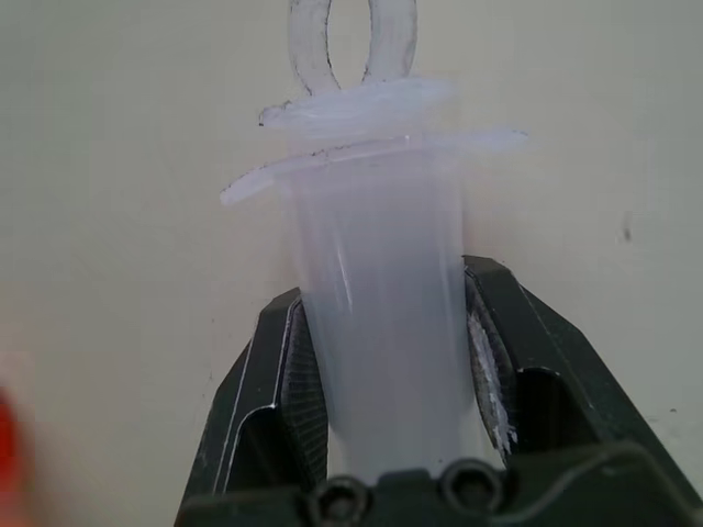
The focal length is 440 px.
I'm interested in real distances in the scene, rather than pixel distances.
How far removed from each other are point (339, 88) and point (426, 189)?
2.4 centimetres

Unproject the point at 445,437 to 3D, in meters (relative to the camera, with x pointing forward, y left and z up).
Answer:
(0.085, -0.020, -0.034)

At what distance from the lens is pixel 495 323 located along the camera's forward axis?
6.7 cm

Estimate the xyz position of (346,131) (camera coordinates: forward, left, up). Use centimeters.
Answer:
(7.6, 0.0, 2.3)

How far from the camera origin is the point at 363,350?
3.15 inches

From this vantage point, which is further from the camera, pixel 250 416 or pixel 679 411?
pixel 679 411

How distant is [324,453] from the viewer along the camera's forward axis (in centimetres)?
7.6

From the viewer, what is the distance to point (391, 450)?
8.5 centimetres

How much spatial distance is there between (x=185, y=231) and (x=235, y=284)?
19 millimetres

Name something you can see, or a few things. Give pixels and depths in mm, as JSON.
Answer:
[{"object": "syringe", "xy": [379, 331], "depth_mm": 79}]

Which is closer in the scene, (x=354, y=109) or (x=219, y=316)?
(x=354, y=109)

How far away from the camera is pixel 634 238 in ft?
0.335

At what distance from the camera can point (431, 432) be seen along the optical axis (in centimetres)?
8.5

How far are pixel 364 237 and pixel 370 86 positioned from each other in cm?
2.6

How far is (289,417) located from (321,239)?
3.0 cm

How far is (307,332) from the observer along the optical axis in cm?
8.3

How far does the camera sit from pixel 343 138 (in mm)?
77
